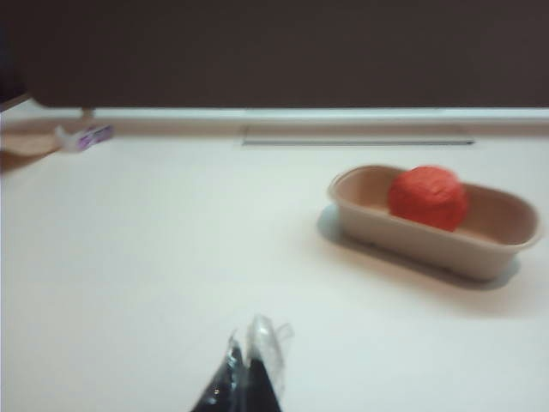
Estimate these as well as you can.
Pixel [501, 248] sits 12.0 inches from the camera.
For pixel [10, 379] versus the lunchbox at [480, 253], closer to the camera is pixel [10, 379].
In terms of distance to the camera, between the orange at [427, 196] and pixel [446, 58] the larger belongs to pixel [446, 58].
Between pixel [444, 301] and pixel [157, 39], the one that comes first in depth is pixel [444, 301].
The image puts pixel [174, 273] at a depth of 14.2 inches.
